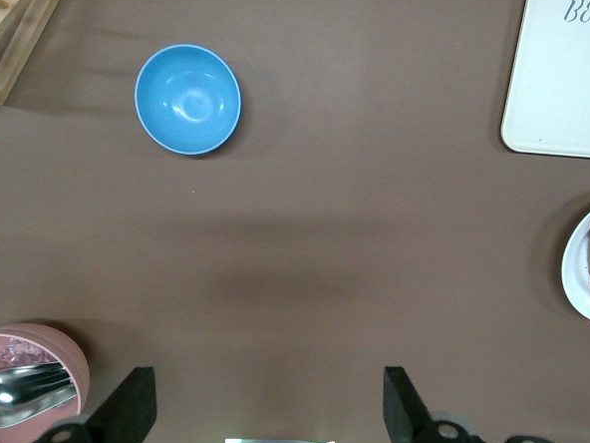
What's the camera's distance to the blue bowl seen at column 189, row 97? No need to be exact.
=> 21 in
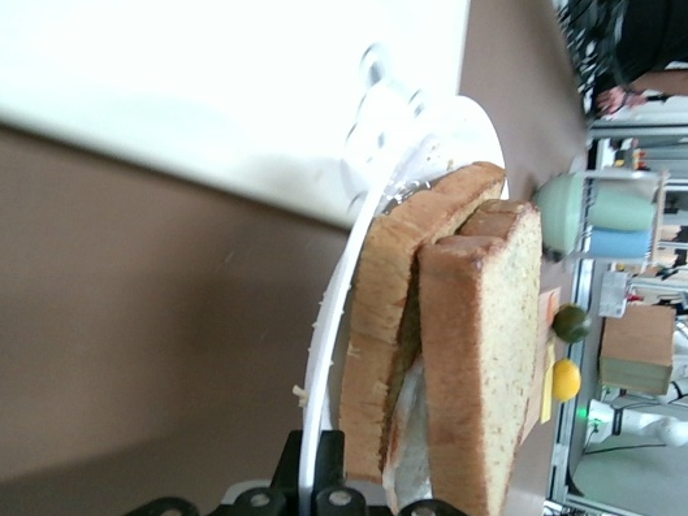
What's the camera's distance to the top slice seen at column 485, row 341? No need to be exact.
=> 6 in
